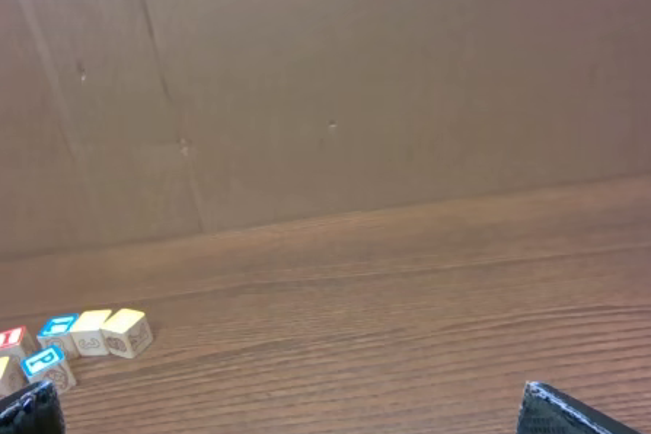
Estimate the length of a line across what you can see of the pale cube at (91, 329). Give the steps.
True span ≈ 4.1 cm
Edge pixels: (91, 310), (91, 356)
Apparent span = 356 - 310 = 46 px
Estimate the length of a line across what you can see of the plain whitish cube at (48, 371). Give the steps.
True span ≈ 3.8 cm
Edge pixels: (39, 353), (59, 393)
Apparent span = √((59 - 39)² + (393 - 353)²) = 45 px
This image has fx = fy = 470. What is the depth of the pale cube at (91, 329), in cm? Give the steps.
Distance from the camera = focal length × true span / apparent span = 470 × 4.1 / 46 = 41.9 cm
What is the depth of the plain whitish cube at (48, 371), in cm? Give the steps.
Distance from the camera = focal length × true span / apparent span = 470 × 3.8 / 45 = 39.7 cm
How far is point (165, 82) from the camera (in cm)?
56.5
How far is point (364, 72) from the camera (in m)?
0.55
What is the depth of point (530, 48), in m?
0.53
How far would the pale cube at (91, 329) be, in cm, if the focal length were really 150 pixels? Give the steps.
Distance from the camera = focal length × true span / apparent span = 150 × 4.1 / 46 = 13.4 cm
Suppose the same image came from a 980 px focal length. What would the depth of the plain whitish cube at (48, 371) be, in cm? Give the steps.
Distance from the camera = focal length × true span / apparent span = 980 × 3.8 / 45 = 82.8 cm
